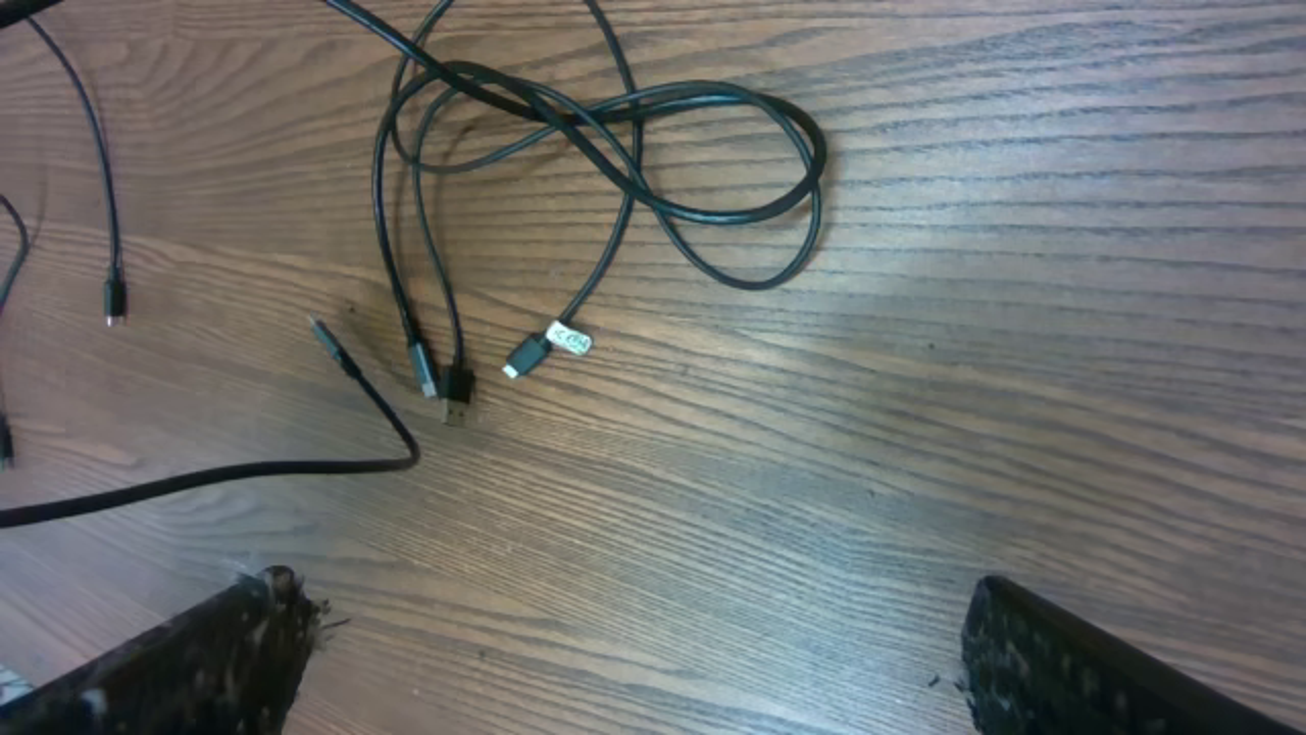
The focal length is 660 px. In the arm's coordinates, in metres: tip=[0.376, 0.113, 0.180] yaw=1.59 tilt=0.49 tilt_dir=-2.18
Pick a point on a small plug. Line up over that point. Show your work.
Small plug: at (527, 356)
Going straight down, the gripper lands at: (834, 389)
Error right in the picture ≈ -0.142 m
Error up in the picture ≈ 0.006 m
Picture right, in the arm's axes = (cos(yaw), sin(yaw)) = (cos(1.59), sin(1.59)) = (-0.019, 1.000)
Picture up, in the arm's axes = (-sin(yaw), cos(yaw)) = (-1.000, -0.019)
Move = error right × picture right + error up × picture up = -0.142 × (-0.019, 1.000) + 0.006 × (-1.000, -0.019) = (-0.003, -0.142) m
Target = tip + move = (0.376, 0.113) + (-0.003, -0.142) = (0.373, -0.029) m
Length of the move = √((-0.003)² + (-0.142)²) = 0.142 m
Lined up before the move (within 0.02 m)? 0.142 ≥ 0.02, so no
